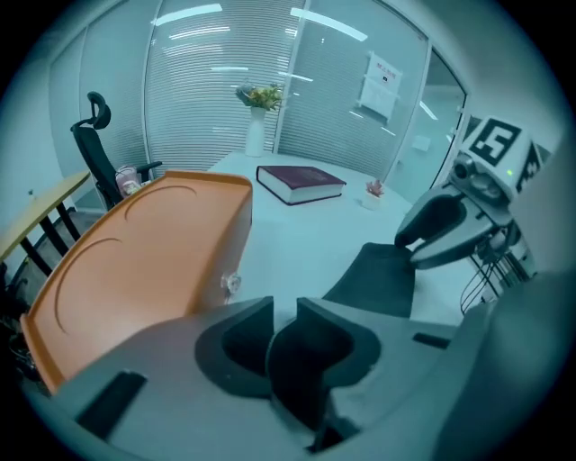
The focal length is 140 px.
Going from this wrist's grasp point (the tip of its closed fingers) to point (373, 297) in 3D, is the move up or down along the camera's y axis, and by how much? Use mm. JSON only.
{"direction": "down", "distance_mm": 36}

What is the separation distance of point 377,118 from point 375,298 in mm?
1313

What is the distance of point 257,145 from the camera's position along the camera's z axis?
0.589 metres

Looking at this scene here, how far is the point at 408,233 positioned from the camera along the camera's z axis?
0.456 ft

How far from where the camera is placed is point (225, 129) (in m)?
0.772

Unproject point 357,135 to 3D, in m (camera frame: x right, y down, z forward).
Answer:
(0.559, -0.749, 0.876)

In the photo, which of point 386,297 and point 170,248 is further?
point 386,297

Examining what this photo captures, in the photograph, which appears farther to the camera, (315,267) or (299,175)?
(299,175)

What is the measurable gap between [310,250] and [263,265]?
3.02 inches

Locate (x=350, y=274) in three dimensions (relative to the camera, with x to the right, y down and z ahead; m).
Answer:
(0.090, 0.063, 0.178)

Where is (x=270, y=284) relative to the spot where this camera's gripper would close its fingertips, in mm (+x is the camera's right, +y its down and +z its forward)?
(-27, 9, 38)

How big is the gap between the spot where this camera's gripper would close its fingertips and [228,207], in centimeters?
10.3

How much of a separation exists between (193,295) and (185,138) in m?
1.206

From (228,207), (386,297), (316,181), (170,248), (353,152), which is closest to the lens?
(170,248)

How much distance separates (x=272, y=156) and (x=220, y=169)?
0.392 m

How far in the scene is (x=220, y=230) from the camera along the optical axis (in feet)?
0.341

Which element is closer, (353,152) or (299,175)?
(299,175)

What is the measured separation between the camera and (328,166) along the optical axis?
2.543 ft

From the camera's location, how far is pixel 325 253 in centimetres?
20.4

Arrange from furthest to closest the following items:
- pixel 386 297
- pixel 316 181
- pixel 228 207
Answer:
pixel 316 181, pixel 386 297, pixel 228 207

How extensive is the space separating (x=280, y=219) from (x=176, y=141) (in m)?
1.149

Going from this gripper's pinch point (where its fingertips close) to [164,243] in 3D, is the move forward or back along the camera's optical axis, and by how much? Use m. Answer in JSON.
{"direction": "back", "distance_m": 0.030}

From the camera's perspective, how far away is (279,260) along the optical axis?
0.579 feet

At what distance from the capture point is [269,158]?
2.068 feet

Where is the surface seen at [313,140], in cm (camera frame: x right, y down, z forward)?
(19.8, -66.4, 89.7)

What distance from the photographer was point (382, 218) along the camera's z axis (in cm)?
35.8
